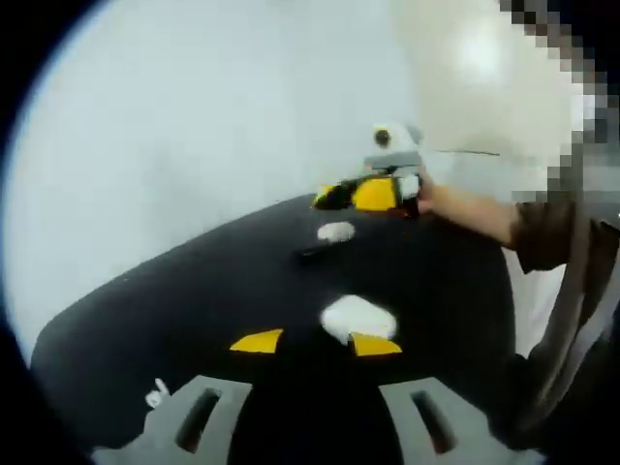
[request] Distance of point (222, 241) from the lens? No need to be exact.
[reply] 454 mm
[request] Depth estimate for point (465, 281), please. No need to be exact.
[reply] 193 mm
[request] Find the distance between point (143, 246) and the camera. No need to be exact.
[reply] 420 mm
